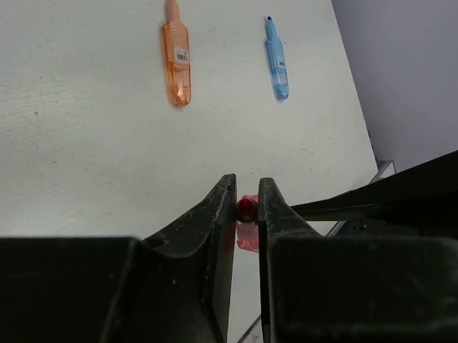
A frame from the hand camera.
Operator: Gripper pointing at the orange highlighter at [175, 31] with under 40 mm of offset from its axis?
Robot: No.
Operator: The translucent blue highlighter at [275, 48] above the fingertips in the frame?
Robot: Yes.
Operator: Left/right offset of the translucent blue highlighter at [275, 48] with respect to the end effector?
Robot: Right 24 mm.
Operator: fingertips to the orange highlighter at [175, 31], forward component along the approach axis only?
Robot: Around 217 mm.
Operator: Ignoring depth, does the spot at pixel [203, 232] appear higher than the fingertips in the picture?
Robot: No.
